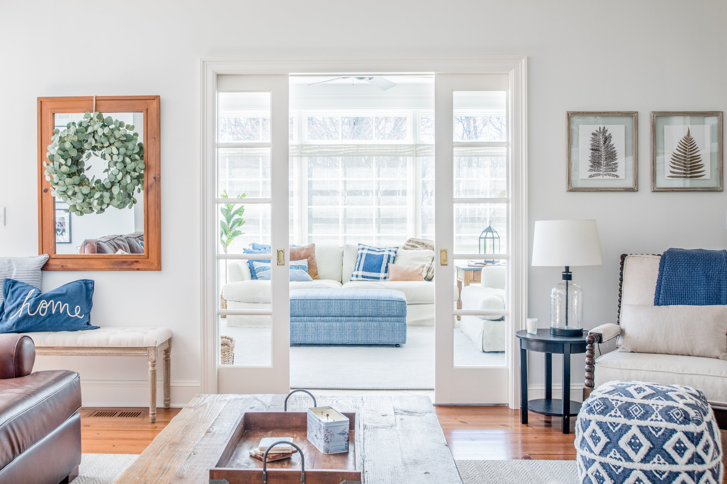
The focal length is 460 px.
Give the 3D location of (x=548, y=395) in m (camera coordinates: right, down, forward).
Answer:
(1.14, 0.95, 2.87)

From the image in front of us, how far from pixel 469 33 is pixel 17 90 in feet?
9.53

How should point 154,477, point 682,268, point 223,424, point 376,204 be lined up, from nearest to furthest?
1. point 154,477
2. point 223,424
3. point 682,268
4. point 376,204

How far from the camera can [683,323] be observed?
8.17ft

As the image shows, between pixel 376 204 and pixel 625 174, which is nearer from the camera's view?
pixel 625 174

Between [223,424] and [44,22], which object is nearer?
[223,424]

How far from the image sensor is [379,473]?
129 centimetres

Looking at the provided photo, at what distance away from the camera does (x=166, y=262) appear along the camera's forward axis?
2.98 metres

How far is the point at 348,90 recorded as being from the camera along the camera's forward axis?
6.08 metres

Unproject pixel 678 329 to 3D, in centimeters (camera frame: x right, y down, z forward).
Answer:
(168, 47, 248)

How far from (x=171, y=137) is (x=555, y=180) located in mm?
2442

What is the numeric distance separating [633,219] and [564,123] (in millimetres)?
741

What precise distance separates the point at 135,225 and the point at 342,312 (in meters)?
2.21

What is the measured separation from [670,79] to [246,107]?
268cm

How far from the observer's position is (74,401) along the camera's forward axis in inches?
79.9

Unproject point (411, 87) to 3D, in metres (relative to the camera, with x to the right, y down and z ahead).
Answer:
(0.64, -2.07, 6.21)

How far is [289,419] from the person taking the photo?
1576 millimetres

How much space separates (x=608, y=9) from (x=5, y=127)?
390 cm

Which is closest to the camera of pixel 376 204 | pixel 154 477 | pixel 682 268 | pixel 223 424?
pixel 154 477

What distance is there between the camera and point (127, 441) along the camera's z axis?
245 centimetres

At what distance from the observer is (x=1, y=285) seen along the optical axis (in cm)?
282

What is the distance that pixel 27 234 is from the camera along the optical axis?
300 cm

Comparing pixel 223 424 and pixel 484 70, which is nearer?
pixel 223 424
